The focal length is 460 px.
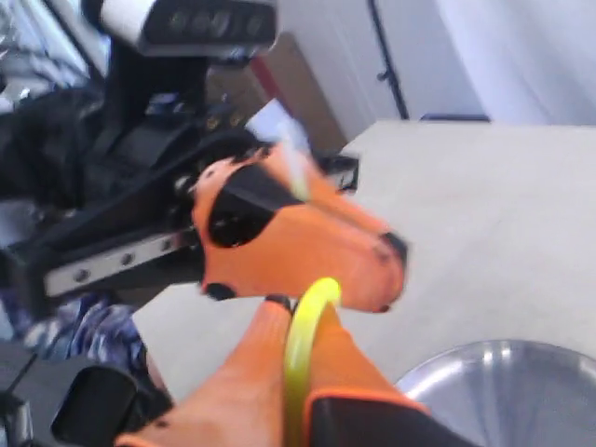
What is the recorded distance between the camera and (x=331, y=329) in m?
0.095

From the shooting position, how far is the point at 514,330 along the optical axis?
48.2 centimetres

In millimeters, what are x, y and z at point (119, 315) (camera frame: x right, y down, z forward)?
(-403, 251, 1052)

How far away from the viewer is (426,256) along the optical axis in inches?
25.23

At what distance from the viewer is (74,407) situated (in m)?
0.433

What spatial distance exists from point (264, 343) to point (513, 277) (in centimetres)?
52.3

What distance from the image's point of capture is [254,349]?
0.086 meters

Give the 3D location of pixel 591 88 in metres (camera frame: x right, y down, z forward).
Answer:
(0.528, -0.209, 0.829)

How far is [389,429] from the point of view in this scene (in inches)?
2.45

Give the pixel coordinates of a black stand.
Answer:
(387, 57)

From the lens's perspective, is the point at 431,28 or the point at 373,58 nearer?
the point at 431,28

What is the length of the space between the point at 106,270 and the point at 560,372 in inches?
16.03

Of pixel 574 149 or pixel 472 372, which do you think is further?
pixel 574 149

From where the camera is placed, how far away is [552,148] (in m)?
0.704

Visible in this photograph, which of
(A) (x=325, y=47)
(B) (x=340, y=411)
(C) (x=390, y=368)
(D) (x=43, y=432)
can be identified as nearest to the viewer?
(B) (x=340, y=411)

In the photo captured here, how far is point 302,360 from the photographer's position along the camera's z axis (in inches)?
3.51

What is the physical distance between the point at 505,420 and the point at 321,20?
137.7 cm

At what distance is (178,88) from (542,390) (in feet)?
1.326
